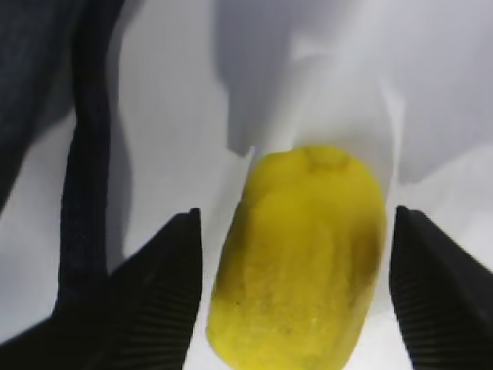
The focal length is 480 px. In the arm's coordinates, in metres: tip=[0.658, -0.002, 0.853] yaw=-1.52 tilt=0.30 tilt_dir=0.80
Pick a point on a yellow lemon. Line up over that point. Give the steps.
Yellow lemon: at (306, 242)
Going straight down, the gripper lands at: (293, 244)
Error right in the image ≈ 0.004 m
Error up in the image ≈ 0.003 m
Image right, in the arm's axes = (cos(yaw), sin(yaw)) = (cos(-1.52), sin(-1.52)) = (0.051, -0.999)
Image up, in the arm's axes = (-sin(yaw), cos(yaw)) = (0.999, 0.051)
Move = error right × image right + error up × image up = 0.004 × (0.051, -0.999) + 0.003 × (0.999, 0.051) = (0.003, -0.004) m
New position = tip + move = (0.658, -0.002) + (0.003, -0.004) = (0.661, -0.006) m
Length of the move = √(0.003² + (-0.004)²) = 0.005 m
Already lined up (within 0.02 m)? 0.005 < 0.02, so yes
